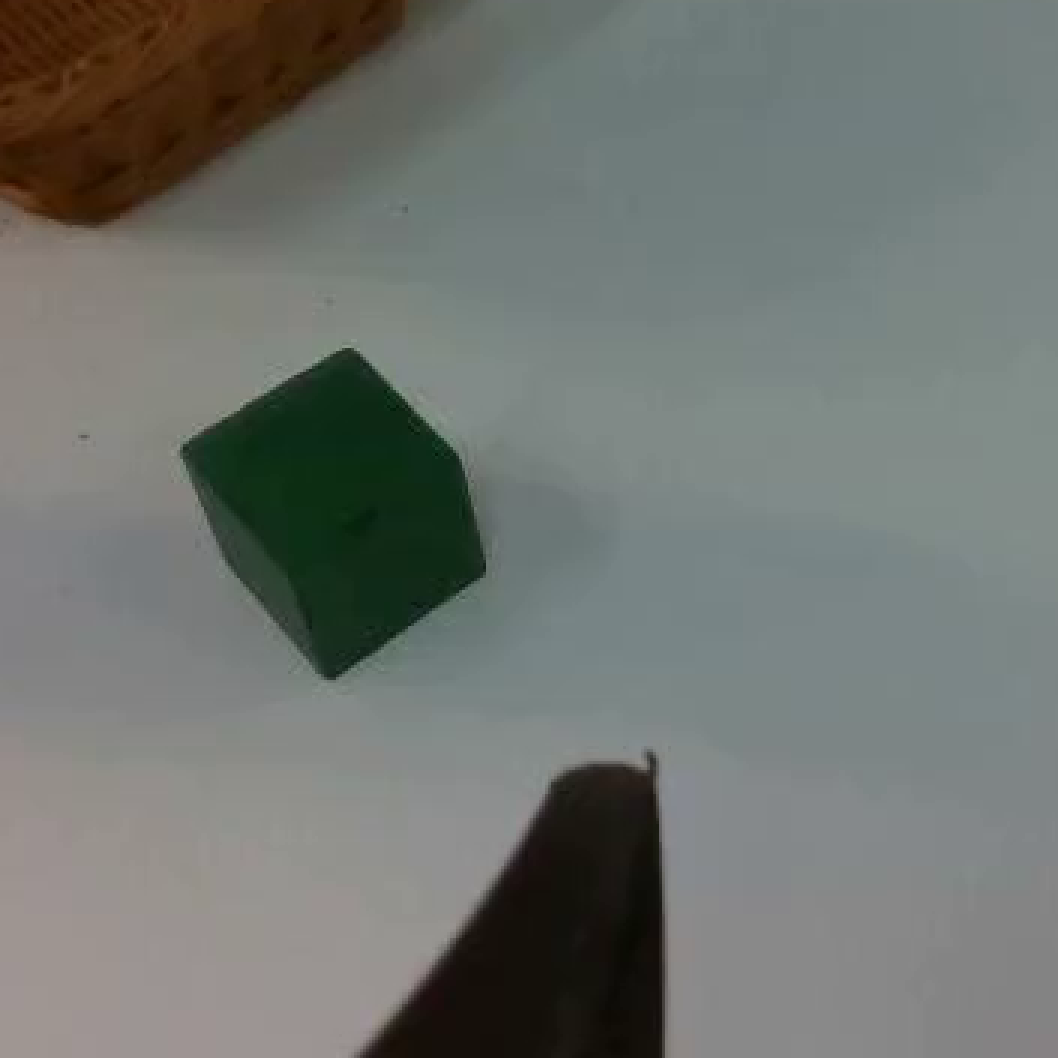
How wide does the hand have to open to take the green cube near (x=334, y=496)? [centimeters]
6.1

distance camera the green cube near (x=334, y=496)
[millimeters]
420

